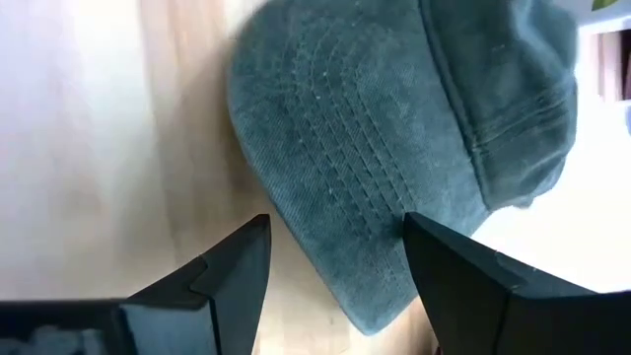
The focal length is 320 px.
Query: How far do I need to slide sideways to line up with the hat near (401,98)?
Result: Seen from the wrist camera, the hat near (401,98) is offset from the fingertips by 2.1cm right.
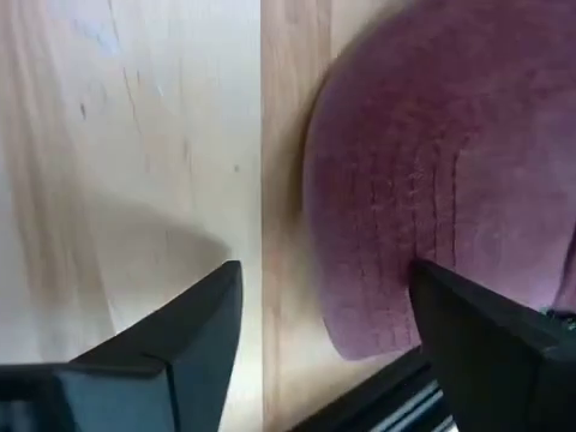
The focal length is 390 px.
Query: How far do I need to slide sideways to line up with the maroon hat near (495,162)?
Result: Seen from the wrist camera, the maroon hat near (495,162) is offset from the fingertips by 4.0cm right.
